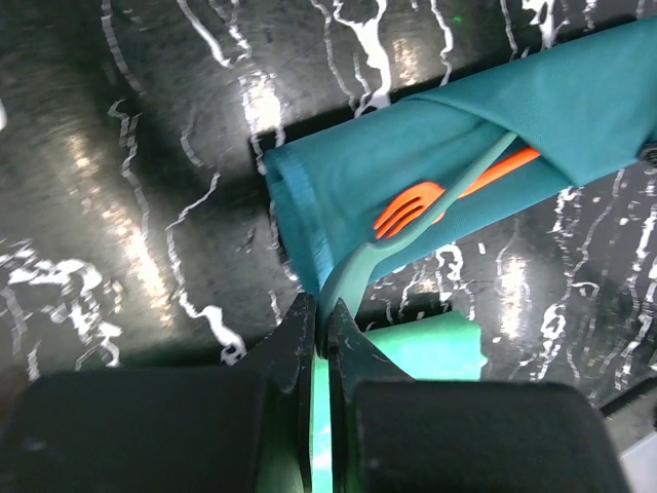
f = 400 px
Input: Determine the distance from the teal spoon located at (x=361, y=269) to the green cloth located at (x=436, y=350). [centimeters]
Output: Best guess: 12.2 cm.
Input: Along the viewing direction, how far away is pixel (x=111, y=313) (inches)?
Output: About 7.2 in from the camera.
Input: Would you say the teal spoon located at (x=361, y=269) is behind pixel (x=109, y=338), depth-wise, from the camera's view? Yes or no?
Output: No.
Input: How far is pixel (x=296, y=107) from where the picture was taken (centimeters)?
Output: Close to 17.4 cm.
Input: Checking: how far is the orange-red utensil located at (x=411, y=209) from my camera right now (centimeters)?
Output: 19.5 cm from the camera.
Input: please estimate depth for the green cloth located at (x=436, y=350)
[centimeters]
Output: Close to 25.0 cm.
